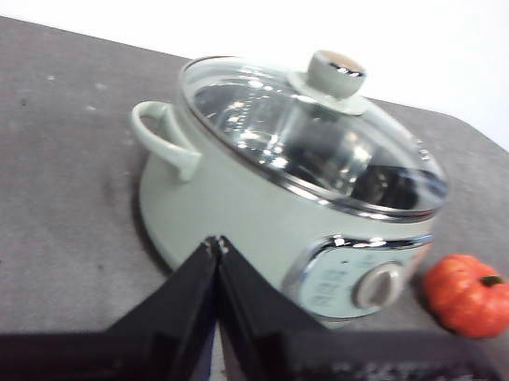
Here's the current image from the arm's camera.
Input: Estimate the sideways and vertical offset of the pumpkin seen at (466, 292) from the gripper's line of sight.
Output: 0.238 m to the right and 0.185 m down.
